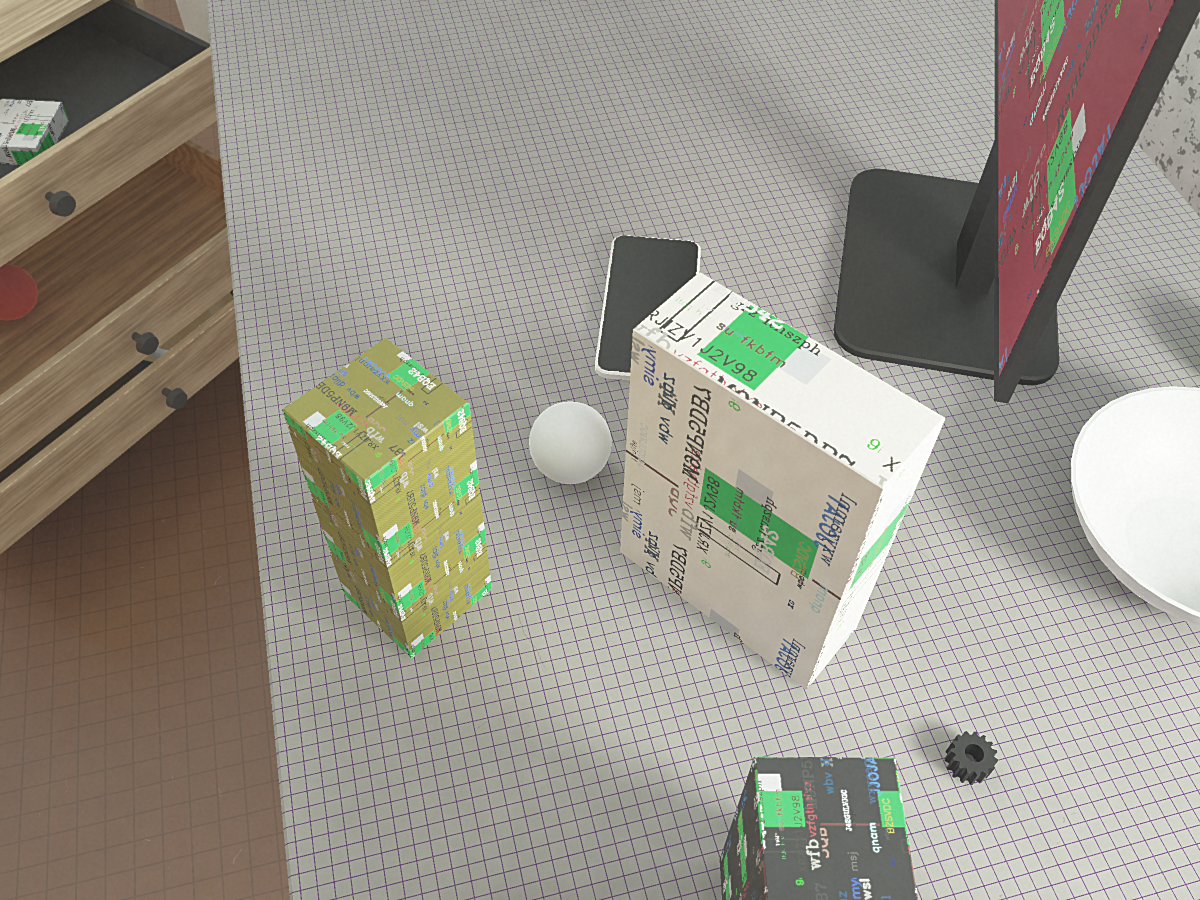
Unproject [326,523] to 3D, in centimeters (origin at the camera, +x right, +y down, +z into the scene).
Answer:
(-15.9, 4.3, 65.1)

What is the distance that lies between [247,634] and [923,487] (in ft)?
2.996

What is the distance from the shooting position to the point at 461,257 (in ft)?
3.013

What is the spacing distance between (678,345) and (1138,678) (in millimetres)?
381

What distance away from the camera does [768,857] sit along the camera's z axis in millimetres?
481

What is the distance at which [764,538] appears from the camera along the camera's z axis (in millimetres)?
617

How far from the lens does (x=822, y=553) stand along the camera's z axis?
0.588 m

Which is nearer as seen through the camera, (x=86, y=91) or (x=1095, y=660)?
(x=1095, y=660)

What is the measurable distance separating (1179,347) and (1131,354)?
4.1 cm

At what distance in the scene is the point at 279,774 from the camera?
65.9 cm

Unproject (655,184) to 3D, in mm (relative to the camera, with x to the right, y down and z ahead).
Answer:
(48, -231, 976)

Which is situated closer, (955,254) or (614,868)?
(614,868)

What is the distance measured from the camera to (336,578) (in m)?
0.737

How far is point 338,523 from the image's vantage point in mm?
631

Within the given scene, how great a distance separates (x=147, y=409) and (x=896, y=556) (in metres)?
1.018

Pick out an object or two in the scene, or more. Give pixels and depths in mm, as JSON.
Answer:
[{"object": "monitor", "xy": [1044, 197], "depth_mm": 612}, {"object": "gear", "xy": [977, 752], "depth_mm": 665}]

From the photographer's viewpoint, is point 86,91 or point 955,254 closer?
point 955,254

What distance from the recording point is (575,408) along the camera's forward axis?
755 mm
